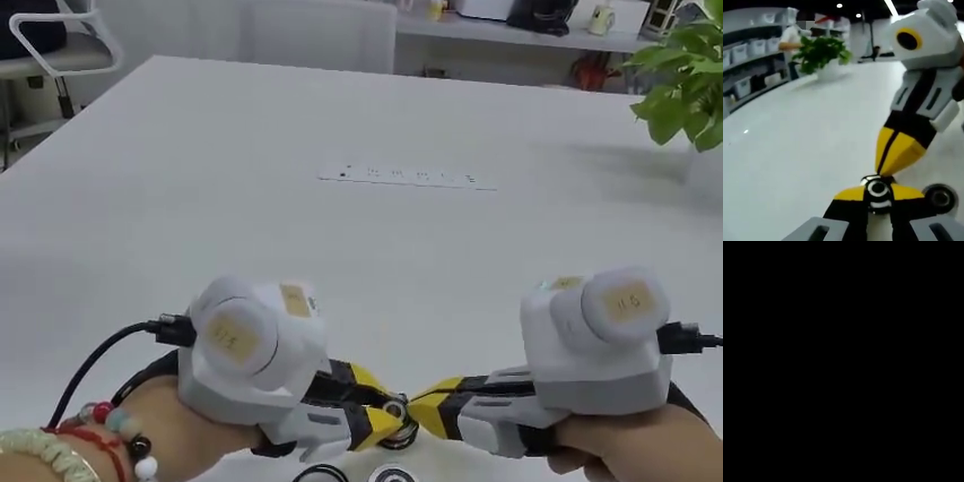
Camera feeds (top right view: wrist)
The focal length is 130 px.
From the small metal wheel near 878,187 to the point at 827,39 it is 76.5 cm.
From the point at 777,67 to the point at 809,99 it is 258.0 cm.
From the point at 891,153 to the point at 934,173 it is 7.6 cm.
From the point at 896,179 to the point at 841,58 it is 74.5 cm.
The depth of the point at 896,179 is 14.1 cm.
As for the point at 934,173 and the point at 777,67, the farther away is the point at 777,67.
When the point at 841,58 and the small metal wheel near 878,187 are compared by camera distance, the farther is the point at 841,58.
From the camera's viewpoint, the farther of the point at 827,39 and the point at 809,99 is the point at 827,39.
